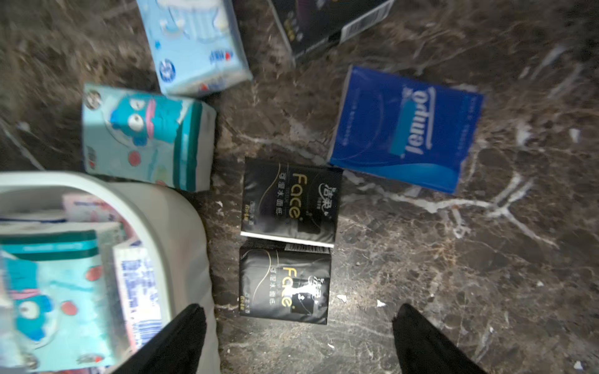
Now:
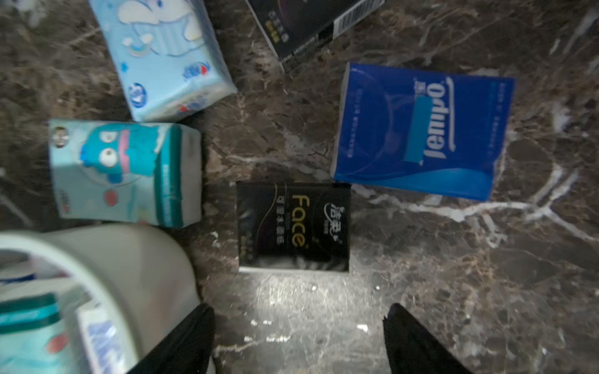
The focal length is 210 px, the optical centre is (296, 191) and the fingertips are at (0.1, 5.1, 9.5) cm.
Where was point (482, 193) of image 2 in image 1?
[450, 187]
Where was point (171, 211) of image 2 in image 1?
[186, 176]
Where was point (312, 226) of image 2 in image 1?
[307, 201]
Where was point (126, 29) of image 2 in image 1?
[163, 12]
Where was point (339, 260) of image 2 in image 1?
[327, 233]
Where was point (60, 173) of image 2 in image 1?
[90, 132]
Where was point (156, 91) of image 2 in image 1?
[184, 70]
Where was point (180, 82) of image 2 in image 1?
[206, 64]
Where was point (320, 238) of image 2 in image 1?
[313, 212]
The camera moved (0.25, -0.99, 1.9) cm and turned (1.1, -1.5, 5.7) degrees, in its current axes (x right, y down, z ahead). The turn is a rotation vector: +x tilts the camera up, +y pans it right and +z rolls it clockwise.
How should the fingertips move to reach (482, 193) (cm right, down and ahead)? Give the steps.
In image 1: (450, 187)
Lens distortion: small
With the camera's turn undone = (450, 187) rotated by (-1.1, 1.5, -5.7) degrees = (457, 175)
Parallax in x = 457 − 482 = -25 px
Pixels from centre = 457 − 296 = 161 px
Depth = (focal length × move right − pixels from centre × move ahead) ÷ parallax = (210 × 0.25 − 161 × 1.9) ÷ (-25) = (52.5 − 305.9) ÷ (-25) = -253.4 ÷ (-25) = 10.1 cm
Right of the camera = (x − centre x) × depth ÷ focal length = (482 − 296) × 10.1 ÷ 210 = 8.9 cm
Down from the camera = (y − centre y) × depth ÷ focal length = (193 − 191) × 10.1 ÷ 210 = 0.1 cm
From the fingertips = (right, down, depth) − fingertips = (8.9, 0.1, 10.1) − (0.1, 5.1, 9.5) = (8.8, -5.0, 0.6) cm
Is that point where the fingertips would close? no
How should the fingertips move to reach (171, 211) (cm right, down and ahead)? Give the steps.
In image 1: (186, 176)
Lens distortion: small
With the camera's turn undone = (186, 176) rotated by (-1.1, 1.5, -5.7) degrees = (192, 191)
Parallax in x = 192 − 171 = 21 px
Pixels from centre = 192 − 296 = -104 px
Depth = (focal length × move right − pixels from centre × move ahead) ÷ parallax = (210 × 0.25 − (-104) × 1.9) ÷ 21 = (52.5 − (-197.6)) ÷ 21 = 250.1 ÷ 21 = 11.9 cm
Right of the camera = (x − centre x) × depth ÷ focal length = (171 − 296) × 11.9 ÷ 210 = -7.1 cm
Down from the camera = (y − centre y) × depth ÷ focal length = (211 − 191) × 11.9 ÷ 210 = 1.1 cm
From the fingertips = (right, down, depth) − fingertips = (-7.1, 1.1, 11.9) − (0.1, 5.1, 9.5) = (-7.2, -4.0, 2.4) cm
Is that point where the fingertips would close? no
